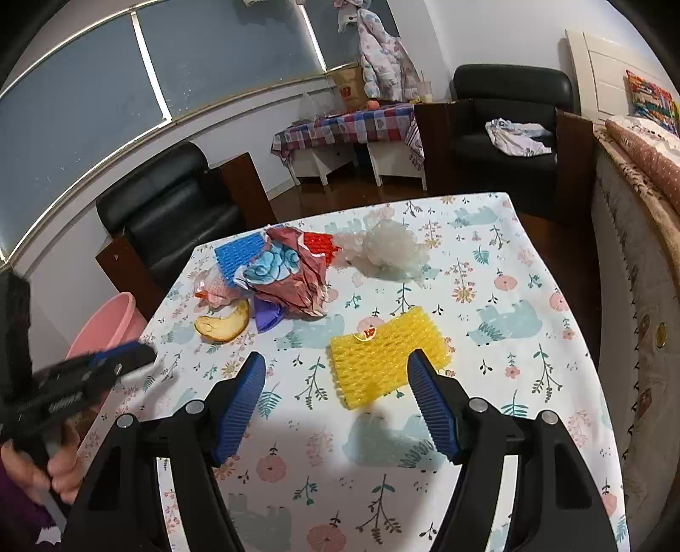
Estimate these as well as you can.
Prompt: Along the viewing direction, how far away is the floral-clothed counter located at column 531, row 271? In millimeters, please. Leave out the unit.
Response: 196

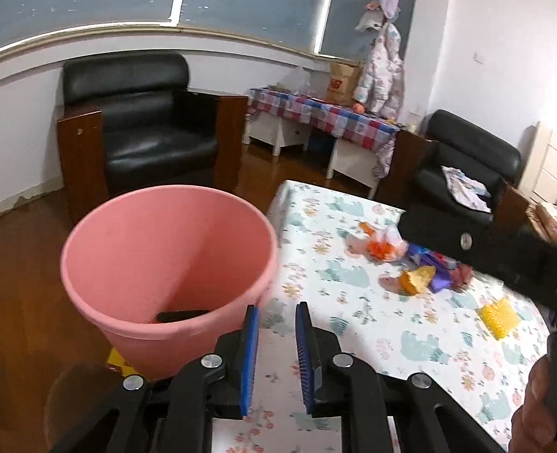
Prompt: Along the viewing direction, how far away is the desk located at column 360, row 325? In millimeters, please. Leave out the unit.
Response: 236

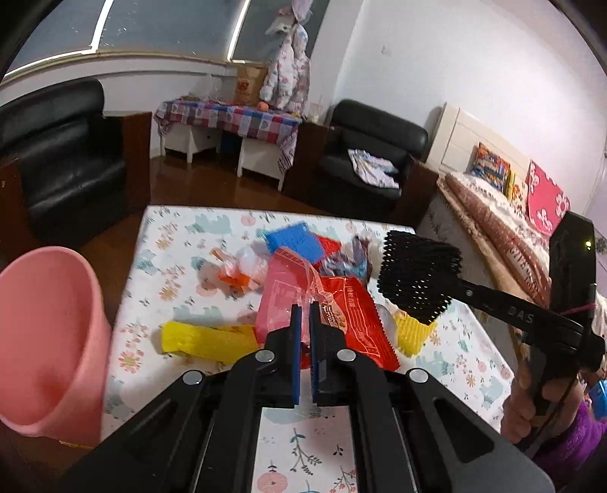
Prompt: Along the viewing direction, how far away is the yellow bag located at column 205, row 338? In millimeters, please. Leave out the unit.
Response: 176

